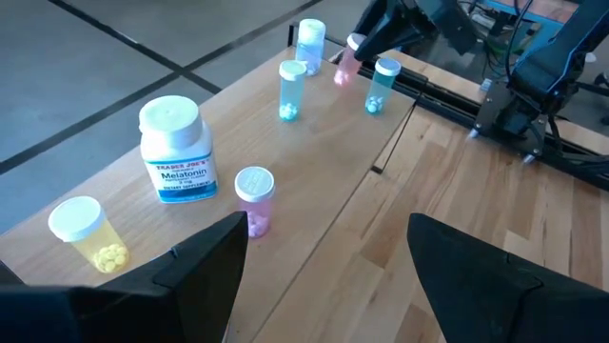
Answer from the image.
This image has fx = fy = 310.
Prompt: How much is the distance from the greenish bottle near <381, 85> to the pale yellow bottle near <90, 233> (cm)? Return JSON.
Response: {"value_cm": 29.6}

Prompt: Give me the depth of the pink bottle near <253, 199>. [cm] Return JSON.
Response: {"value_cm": 20.5}

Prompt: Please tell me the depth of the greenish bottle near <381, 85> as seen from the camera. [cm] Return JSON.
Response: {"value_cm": 34.1}

